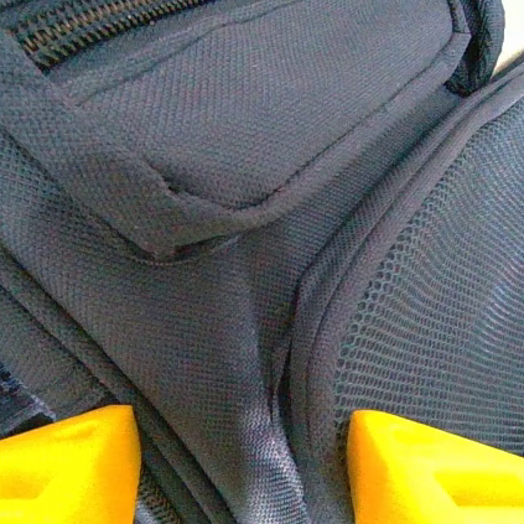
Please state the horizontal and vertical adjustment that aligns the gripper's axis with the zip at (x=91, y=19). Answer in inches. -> 1.1 inches left, 2.8 inches up.
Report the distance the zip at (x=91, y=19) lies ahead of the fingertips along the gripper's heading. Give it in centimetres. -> 2.7 centimetres.
